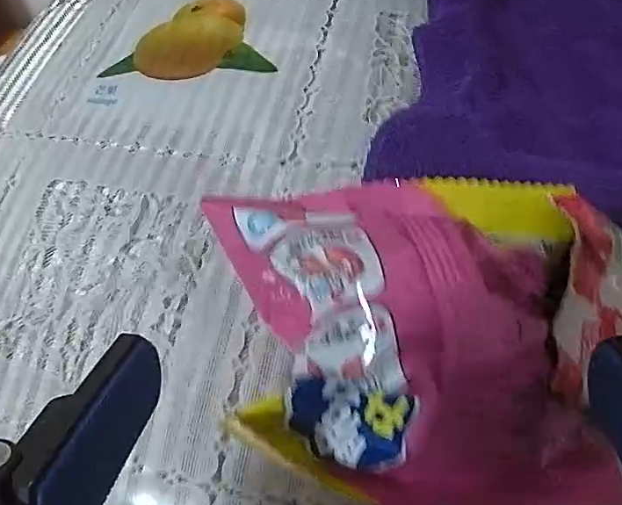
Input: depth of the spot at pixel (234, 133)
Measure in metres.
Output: Approximately 0.214 m.
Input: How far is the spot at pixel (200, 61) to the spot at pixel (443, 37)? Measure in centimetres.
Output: About 11.4 cm, straight-line.
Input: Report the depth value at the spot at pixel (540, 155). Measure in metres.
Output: Roughly 0.155 m.
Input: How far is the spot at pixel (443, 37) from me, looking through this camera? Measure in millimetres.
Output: About 189 mm from the camera.
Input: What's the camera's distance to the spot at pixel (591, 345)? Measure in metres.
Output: The spot at pixel (591, 345) sits about 0.116 m away.
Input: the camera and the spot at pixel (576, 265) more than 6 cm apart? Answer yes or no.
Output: yes
